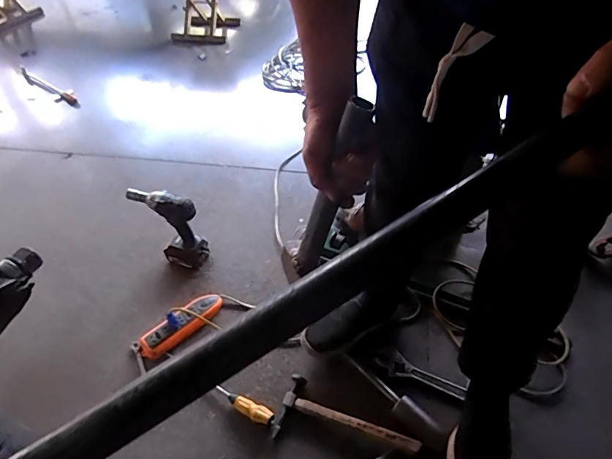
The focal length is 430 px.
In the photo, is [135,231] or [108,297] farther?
[135,231]

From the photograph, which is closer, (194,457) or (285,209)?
(194,457)

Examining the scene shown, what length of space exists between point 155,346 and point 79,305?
283 millimetres

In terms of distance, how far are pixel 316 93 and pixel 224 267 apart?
0.85 m

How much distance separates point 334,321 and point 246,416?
11.48 inches

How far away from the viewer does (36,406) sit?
100.5cm

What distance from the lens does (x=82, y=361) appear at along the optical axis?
1091mm

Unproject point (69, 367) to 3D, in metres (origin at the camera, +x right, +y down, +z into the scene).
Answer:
(-0.589, 0.344, 1.074)

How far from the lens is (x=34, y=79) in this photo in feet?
7.16

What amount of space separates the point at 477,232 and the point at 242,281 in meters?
0.71

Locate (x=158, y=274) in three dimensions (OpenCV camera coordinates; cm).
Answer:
(-43.2, 13.2, 126.1)

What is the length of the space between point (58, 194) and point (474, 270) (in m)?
1.43

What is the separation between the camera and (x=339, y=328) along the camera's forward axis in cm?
102.4

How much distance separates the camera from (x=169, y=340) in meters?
1.09

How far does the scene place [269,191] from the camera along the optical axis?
4.831ft

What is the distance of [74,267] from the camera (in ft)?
4.13

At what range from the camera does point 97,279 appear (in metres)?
1.24

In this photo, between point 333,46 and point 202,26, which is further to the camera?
point 202,26

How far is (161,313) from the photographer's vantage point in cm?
119.9

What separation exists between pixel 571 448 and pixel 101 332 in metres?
1.30

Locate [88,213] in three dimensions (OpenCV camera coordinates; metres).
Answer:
(-0.750, -0.057, 1.482)

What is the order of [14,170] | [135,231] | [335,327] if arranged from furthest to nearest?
[14,170] → [135,231] → [335,327]

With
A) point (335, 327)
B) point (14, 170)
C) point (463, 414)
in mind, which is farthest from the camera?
point (14, 170)
